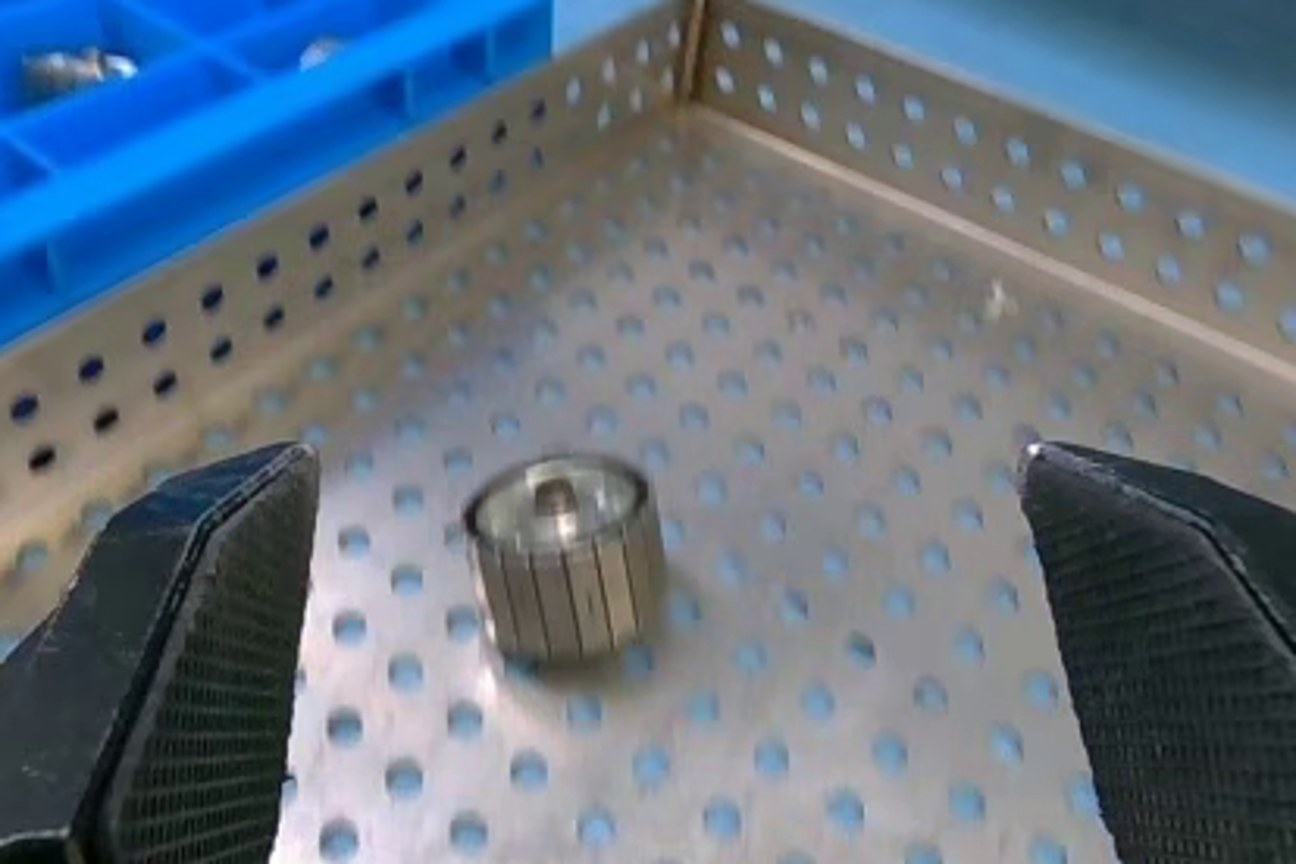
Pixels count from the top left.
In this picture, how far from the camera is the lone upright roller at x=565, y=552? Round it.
Approximately 21 cm.
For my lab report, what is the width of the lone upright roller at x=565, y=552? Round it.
About 3 cm across.
